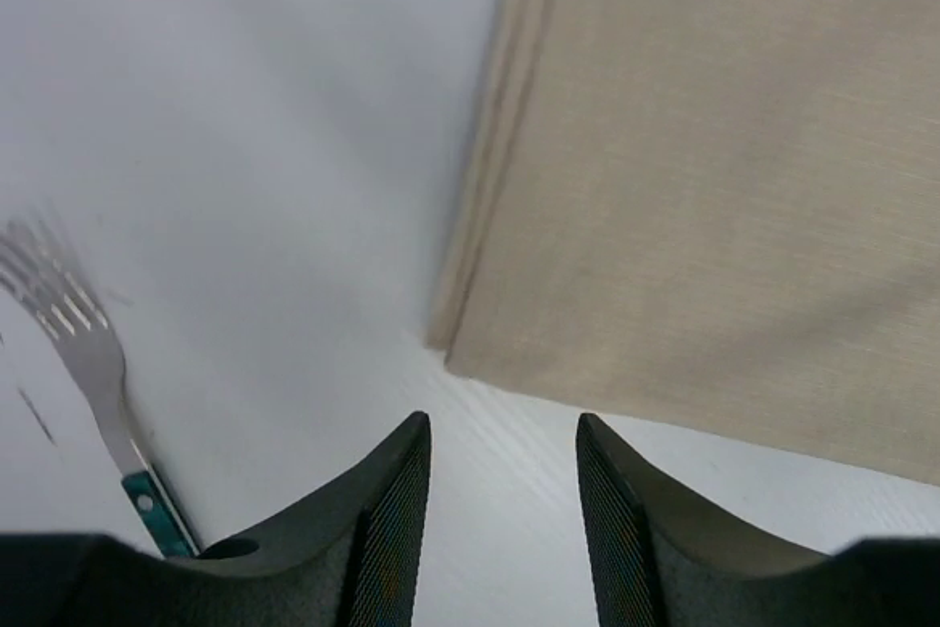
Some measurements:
Along the gripper's pointing direction, how far is the fingertip plane from the fork located at (44, 280)? Roughly is fine. Reply in plain English.
Roughly 9 centimetres.
Along the gripper's pointing direction, how far is the fingertip plane from the beige napkin located at (744, 224)? Roughly is fine. Reply in plain English.
Roughly 9 centimetres.
what's the side-to-side gap from the fingers to the beige napkin located at (744, 224)
Roughly is fine. Reply in plain English.
8 centimetres right, roughly.
Need the left-right offset of the fork located at (44, 280) wrt the fingertips. Roughly is fine. Reply in plain English.
17 centimetres left.
